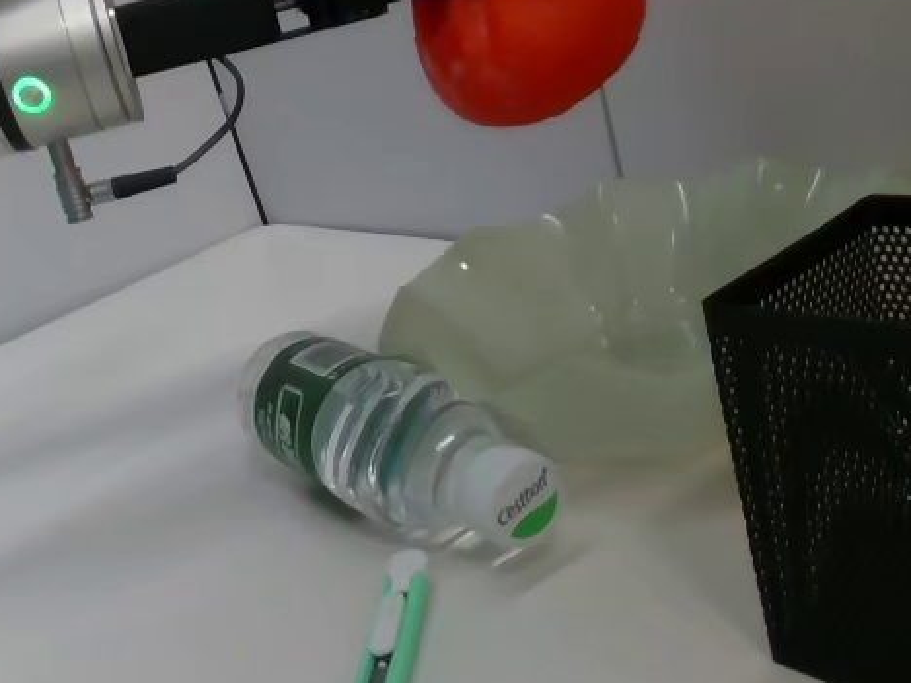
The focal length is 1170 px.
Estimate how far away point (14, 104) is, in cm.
41.0
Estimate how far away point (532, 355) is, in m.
0.545
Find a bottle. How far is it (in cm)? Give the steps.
Location: (364, 423)
Endpoints: (361, 508), (439, 380)
Span in pixels = sqrt((439 - 361)^2 + (508 - 380)^2) = 150 px
Real span: about 5.6 cm
Depth = focal length * real span / span in pixels = 1170 * 5.6 / 150 = 43.7 cm
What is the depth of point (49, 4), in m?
0.404
